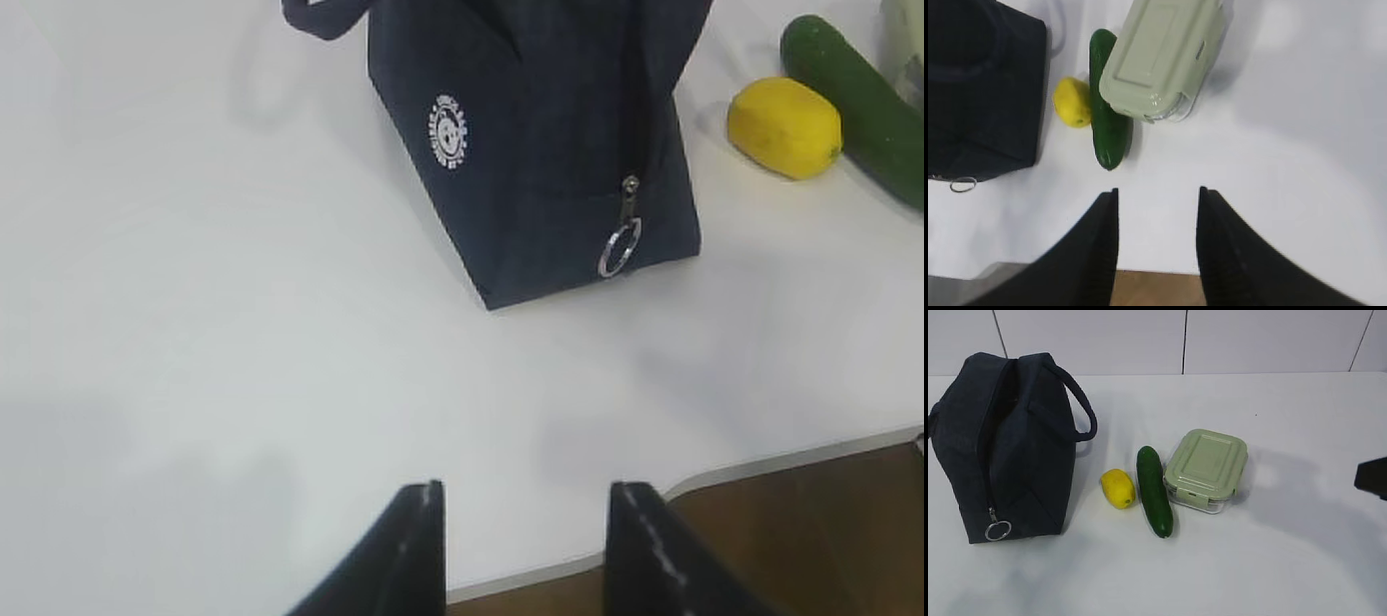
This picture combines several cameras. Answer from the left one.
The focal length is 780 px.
**Is the small round white logo at 449,132 still farther away than 62 cm along the line the tool tip is pointing?**
no

**What is the lateral distance, with direction, from the gripper tips to the small round white logo at 449,132?**
left: 3.3 cm

